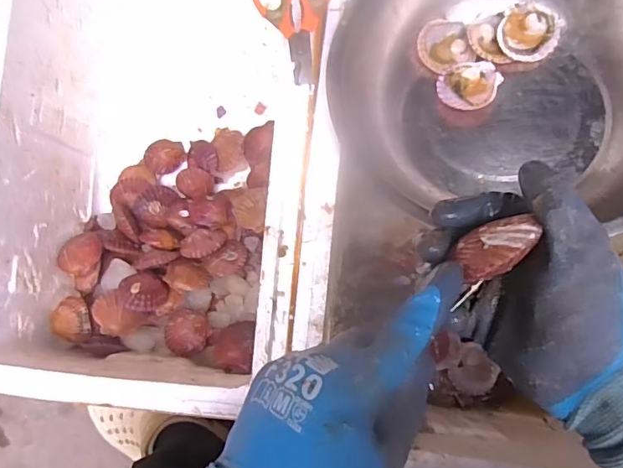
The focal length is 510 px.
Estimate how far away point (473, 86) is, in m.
0.596
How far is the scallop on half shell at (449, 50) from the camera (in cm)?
62.9
